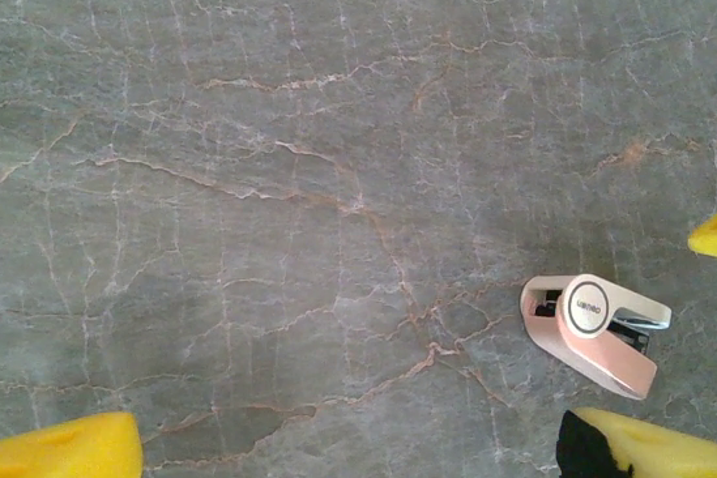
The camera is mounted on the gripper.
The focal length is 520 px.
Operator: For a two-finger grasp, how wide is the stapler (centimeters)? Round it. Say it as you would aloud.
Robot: Four centimetres
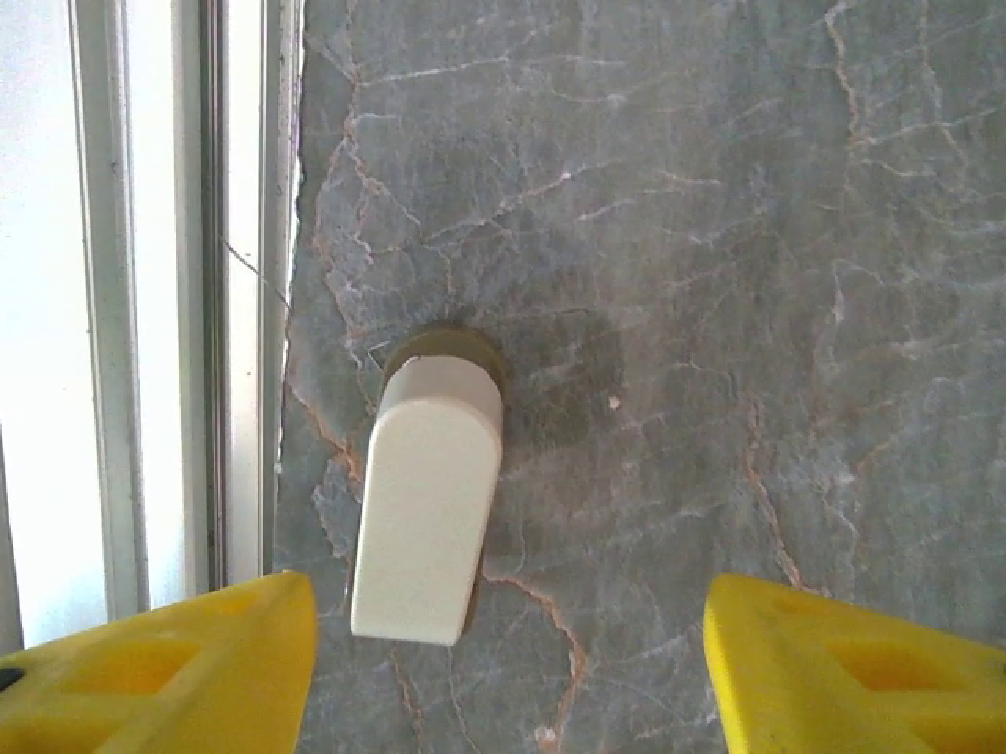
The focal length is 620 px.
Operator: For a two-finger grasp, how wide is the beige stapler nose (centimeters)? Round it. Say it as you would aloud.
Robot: Two centimetres
